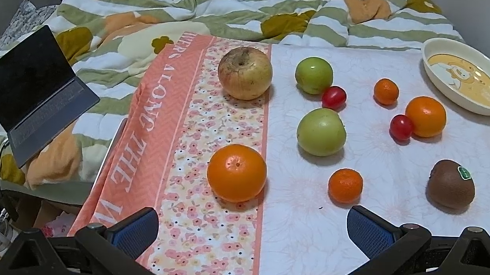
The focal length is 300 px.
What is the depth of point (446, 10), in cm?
111.9
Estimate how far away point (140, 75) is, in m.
0.765
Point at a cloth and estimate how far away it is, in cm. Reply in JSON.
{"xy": [286, 239], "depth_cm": 27.3}
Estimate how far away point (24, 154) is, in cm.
61.0
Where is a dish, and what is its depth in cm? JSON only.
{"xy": [468, 77], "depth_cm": 42.4}
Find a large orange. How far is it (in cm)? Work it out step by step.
Location: (236, 171)
Endpoints: (207, 173), (266, 173)
Apparent size = 266 − 207 = 59 px
Actual size ≈ 5.8 cm
Depth = focal length × actual size ÷ apparent size = 300 × 5.8 ÷ 59 = 29.5 cm
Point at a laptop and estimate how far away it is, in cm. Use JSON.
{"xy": [32, 89], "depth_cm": 69.8}
